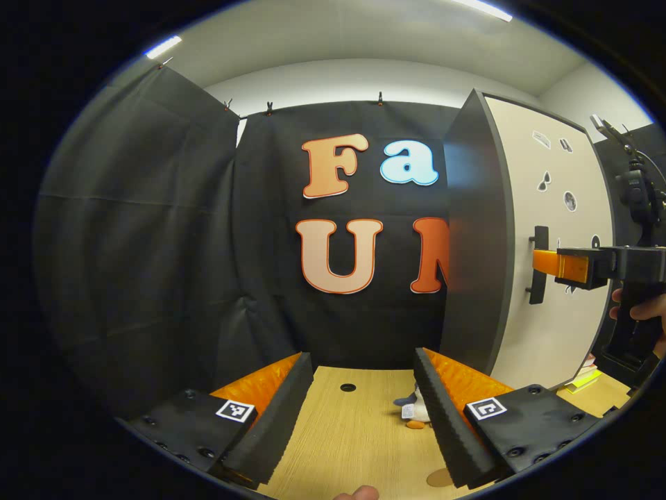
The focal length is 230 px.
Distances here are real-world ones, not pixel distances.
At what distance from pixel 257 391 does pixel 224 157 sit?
961 millimetres

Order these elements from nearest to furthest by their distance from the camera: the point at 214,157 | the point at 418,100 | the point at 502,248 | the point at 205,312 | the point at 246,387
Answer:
the point at 246,387 < the point at 502,248 < the point at 205,312 < the point at 214,157 < the point at 418,100

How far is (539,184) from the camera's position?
25.2 centimetres

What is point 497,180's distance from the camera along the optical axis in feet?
0.991

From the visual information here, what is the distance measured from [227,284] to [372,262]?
0.549 m

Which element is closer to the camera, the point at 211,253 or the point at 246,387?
the point at 246,387

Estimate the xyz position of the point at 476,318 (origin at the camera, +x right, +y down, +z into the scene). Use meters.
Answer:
(0.303, 0.169, 0.389)

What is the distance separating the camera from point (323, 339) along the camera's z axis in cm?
85.5

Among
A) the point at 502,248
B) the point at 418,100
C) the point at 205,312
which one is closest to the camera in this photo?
the point at 502,248

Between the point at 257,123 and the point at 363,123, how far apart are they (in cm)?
52.2

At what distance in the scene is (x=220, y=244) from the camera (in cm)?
75.5

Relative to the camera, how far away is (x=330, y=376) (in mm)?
746

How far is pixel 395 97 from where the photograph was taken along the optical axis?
2.817 feet

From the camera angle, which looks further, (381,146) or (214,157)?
(381,146)

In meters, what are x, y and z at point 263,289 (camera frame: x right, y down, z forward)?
(-0.285, 0.178, 0.873)

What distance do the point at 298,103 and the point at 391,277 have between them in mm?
1093

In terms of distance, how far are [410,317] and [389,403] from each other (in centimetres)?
37.8

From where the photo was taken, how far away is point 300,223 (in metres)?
0.857

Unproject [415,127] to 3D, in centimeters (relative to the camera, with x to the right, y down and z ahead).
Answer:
(35.2, -64.1, 82.6)

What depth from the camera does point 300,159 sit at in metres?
0.890

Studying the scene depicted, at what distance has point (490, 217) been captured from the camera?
343 millimetres

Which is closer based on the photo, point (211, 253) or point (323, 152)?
point (211, 253)

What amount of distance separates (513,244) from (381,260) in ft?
1.739
